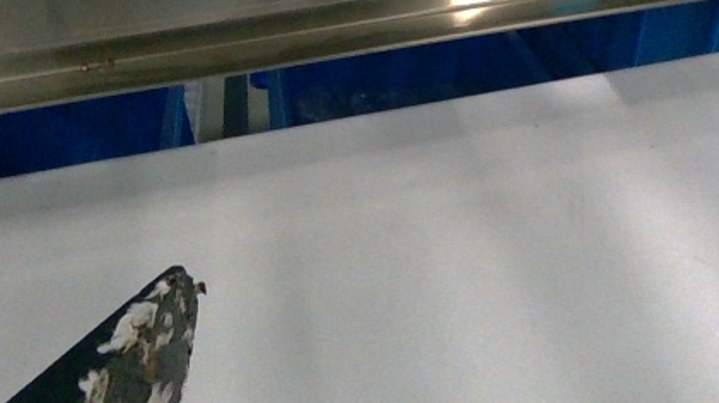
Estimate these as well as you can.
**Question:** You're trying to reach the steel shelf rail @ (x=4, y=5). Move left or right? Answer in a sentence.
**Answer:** Relative to the gripper, the steel shelf rail @ (x=4, y=5) is on the left.

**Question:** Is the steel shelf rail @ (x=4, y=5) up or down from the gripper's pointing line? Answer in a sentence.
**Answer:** For pointing at the steel shelf rail @ (x=4, y=5), the required vertical shift in the gripper frame is down.

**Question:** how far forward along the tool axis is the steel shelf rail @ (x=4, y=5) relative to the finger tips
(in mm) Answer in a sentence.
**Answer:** The along-axis distance from the fingertips to the steel shelf rail @ (x=4, y=5) works out to 213 mm.

